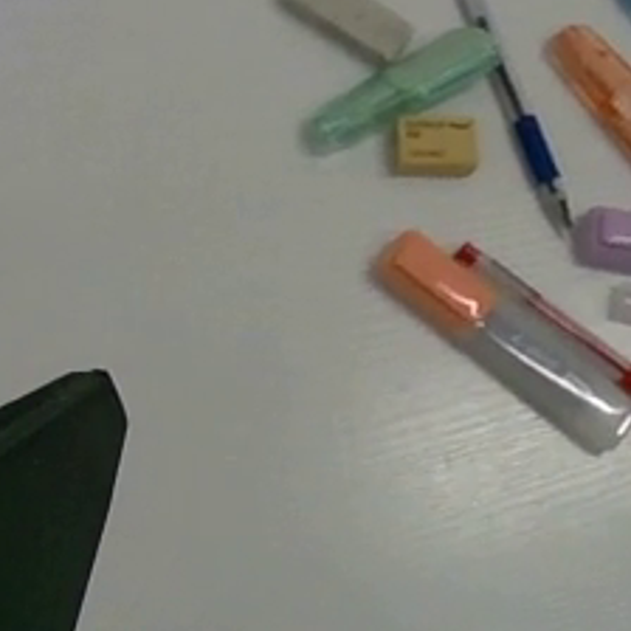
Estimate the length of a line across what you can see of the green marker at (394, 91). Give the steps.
True size ~ 8.8 cm
Edge pixels: (304, 137), (493, 42)
Size in pixels = sqrt((493 - 304)**2 + (137 - 42)**2) = 212 px
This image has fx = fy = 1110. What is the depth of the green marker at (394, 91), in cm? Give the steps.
Depth = focal length * true size / size in pixels = 1110 * 8.8 / 212 = 46.1 cm
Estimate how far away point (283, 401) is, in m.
0.41
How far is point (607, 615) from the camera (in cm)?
41.8
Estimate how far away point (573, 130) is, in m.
0.47
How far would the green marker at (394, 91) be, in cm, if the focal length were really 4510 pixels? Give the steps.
Depth = focal length * true size / size in pixels = 4510 * 8.8 / 212 = 187.2 cm
